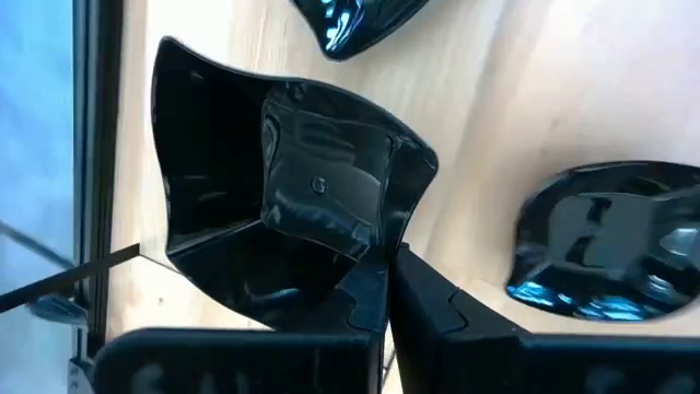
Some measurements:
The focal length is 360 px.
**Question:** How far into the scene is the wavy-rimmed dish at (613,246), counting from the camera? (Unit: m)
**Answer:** 0.174 metres

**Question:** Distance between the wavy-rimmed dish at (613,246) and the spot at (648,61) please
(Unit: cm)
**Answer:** 9.2 centimetres

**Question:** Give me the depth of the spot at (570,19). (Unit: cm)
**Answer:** 17.8 centimetres

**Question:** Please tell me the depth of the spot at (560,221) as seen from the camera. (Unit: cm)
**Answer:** 18.1 centimetres

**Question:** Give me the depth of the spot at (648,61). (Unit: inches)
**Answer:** 6.8 inches

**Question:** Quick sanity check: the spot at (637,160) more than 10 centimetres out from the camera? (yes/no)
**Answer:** Yes

